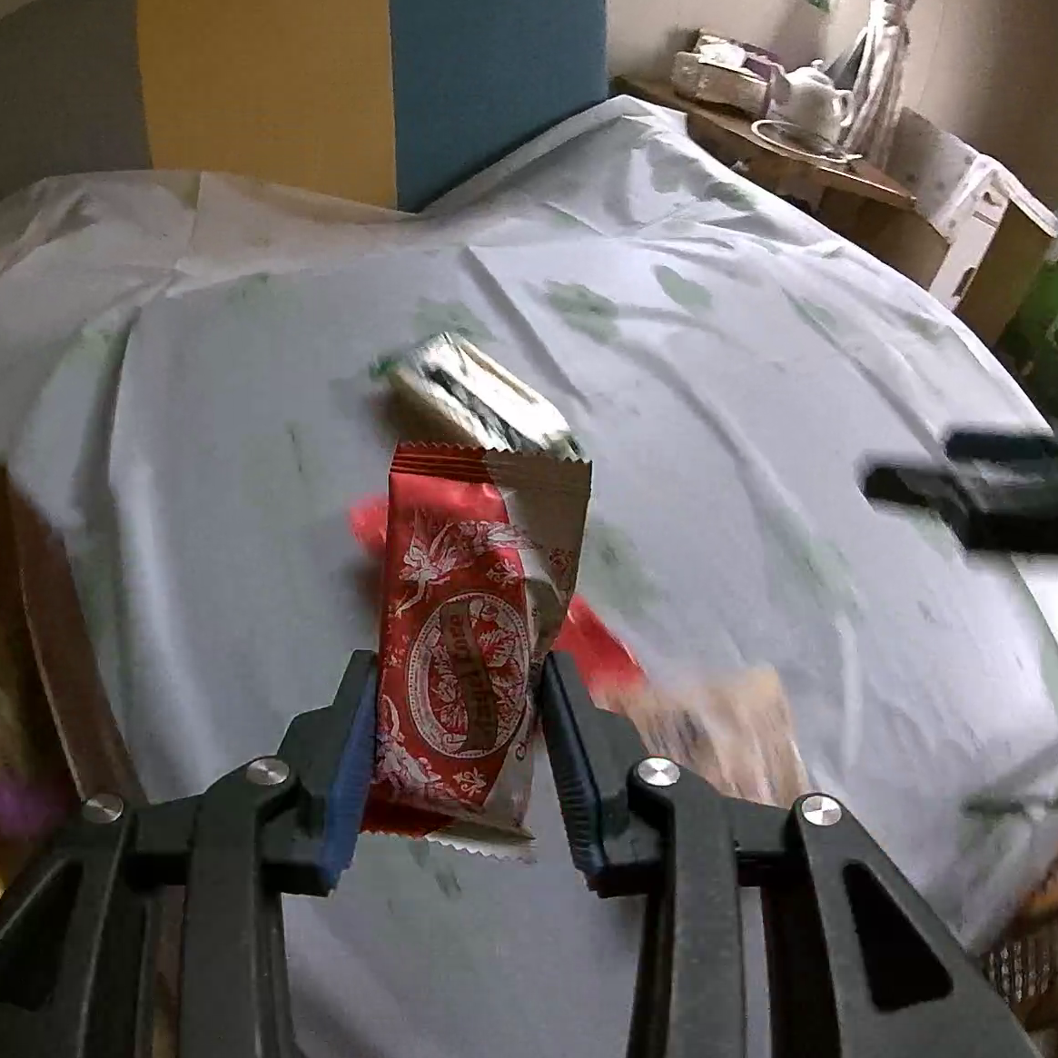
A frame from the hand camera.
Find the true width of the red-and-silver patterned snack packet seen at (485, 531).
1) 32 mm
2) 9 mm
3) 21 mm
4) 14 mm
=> 1
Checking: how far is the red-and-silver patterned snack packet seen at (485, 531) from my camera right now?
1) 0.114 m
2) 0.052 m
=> 1
